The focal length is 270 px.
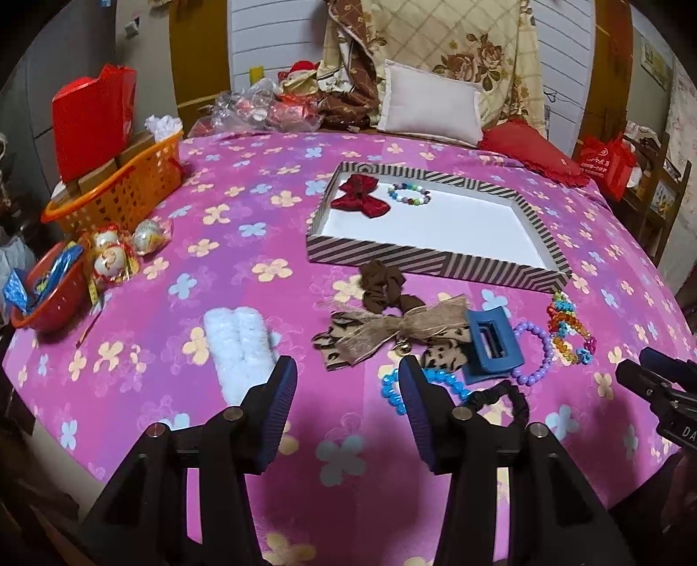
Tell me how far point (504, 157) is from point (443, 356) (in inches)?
27.03

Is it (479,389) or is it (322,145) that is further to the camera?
(322,145)

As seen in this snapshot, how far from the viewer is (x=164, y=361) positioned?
203mm

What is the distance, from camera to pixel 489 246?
336 millimetres

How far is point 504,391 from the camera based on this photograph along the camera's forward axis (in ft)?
0.603

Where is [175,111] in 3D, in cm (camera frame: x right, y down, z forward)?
(-90.2, -91.2, 98.3)

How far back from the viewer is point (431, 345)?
0.723 ft

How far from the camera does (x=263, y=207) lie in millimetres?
382

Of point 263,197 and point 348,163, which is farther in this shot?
point 348,163

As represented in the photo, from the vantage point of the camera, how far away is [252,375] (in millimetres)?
170

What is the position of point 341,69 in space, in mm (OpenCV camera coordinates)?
(-25, -820, 794)

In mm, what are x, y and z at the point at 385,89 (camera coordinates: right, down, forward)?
(143, -761, 853)

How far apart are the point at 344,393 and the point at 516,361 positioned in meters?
0.145

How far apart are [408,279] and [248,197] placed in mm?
276

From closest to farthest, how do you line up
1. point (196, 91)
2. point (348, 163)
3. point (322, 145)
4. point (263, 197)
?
point (263, 197) → point (348, 163) → point (322, 145) → point (196, 91)

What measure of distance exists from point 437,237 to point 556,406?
0.251 meters

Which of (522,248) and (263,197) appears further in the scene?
(263,197)

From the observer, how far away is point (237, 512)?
1.49 inches

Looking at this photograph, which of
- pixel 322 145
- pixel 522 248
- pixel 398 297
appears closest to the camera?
pixel 398 297

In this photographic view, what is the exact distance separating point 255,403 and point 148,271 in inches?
12.43

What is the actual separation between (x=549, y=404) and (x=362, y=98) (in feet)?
3.310

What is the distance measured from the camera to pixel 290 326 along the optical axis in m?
0.239

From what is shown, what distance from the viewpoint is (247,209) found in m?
0.375
